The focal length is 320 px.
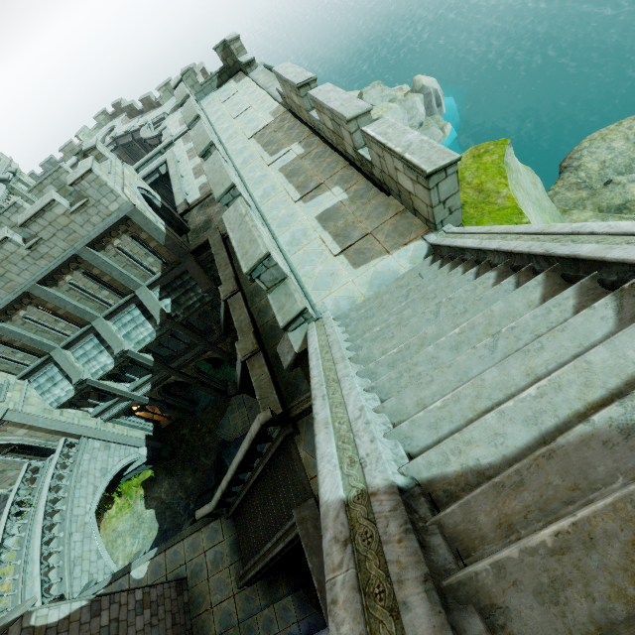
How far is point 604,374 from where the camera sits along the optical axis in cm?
195

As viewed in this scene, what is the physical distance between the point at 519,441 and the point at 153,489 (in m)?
28.7

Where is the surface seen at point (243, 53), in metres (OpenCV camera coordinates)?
(-3.62, -12.95, 15.55)

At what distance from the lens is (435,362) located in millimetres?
3102

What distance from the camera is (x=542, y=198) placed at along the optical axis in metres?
7.96

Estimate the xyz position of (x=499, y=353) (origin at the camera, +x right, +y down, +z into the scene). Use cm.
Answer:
(154, 31, 268)

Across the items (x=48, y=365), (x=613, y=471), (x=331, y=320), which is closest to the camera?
(x=613, y=471)

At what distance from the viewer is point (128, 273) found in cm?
1711

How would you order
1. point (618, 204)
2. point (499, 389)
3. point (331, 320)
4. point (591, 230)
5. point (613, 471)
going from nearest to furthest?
point (613, 471), point (499, 389), point (591, 230), point (331, 320), point (618, 204)

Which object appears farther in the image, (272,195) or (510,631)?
(272,195)

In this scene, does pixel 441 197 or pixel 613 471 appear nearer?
pixel 613 471

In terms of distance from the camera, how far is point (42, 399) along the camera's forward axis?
64.2ft

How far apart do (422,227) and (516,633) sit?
237 inches

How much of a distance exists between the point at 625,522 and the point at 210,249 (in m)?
18.9

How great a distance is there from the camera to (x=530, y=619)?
1292mm

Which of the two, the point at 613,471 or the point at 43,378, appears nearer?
the point at 613,471

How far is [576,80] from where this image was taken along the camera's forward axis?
135ft

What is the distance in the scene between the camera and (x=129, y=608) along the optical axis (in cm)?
1122

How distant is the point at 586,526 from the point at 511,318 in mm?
1986

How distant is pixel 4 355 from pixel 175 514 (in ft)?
48.5

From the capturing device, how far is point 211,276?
722 inches

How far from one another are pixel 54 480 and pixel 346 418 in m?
23.0

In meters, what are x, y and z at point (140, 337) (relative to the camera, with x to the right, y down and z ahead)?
(-10.59, 1.22, 18.98)
